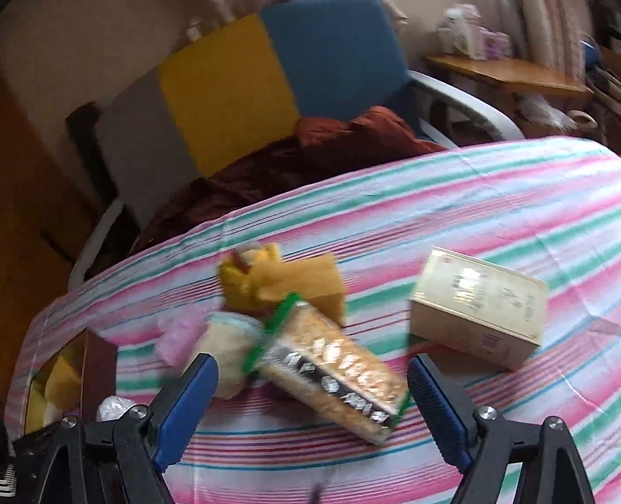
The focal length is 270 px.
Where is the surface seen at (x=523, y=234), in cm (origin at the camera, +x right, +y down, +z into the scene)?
(23.6, -2.7, 23.5)

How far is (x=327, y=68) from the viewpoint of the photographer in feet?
1.961

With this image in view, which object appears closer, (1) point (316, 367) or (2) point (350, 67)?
(1) point (316, 367)

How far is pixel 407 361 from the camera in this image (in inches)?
7.43

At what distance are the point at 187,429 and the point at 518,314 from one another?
19.2 centimetres

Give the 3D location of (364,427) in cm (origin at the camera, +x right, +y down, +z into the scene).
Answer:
(3.3, 10.6, 13.9)

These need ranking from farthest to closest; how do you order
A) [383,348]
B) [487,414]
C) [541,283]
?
[383,348]
[541,283]
[487,414]

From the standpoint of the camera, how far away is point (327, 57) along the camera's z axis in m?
0.577

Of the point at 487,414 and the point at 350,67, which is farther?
the point at 350,67

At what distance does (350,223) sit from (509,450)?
0.930 ft

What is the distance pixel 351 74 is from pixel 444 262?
0.644 m

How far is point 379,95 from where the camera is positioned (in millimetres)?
640

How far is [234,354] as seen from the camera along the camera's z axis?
19.3 centimetres

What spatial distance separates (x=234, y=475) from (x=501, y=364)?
23.2 cm

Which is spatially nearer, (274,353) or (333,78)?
(274,353)

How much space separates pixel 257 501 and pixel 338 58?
0.835 meters

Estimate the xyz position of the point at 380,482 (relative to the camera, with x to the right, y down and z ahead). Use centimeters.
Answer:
(4.9, 15.9, 13.4)

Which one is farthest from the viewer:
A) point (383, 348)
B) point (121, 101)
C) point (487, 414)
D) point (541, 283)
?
point (121, 101)

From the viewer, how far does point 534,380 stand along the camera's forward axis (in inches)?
5.64

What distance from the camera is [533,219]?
24.4 centimetres

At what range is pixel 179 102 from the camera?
588 mm

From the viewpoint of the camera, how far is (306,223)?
33.1 cm

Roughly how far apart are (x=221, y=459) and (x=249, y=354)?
0.333 ft
